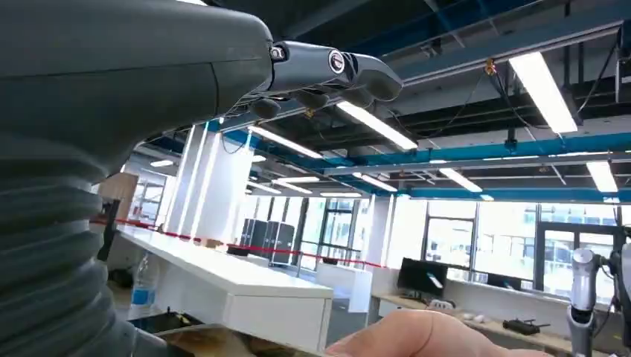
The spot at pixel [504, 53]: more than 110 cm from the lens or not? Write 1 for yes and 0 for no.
1

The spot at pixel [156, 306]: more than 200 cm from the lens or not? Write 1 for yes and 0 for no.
0

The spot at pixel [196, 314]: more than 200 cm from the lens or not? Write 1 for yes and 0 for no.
0

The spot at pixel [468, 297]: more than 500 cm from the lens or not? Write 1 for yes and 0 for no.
0

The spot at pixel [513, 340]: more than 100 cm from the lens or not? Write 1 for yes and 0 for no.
1

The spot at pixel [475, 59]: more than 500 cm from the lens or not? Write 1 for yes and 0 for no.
0

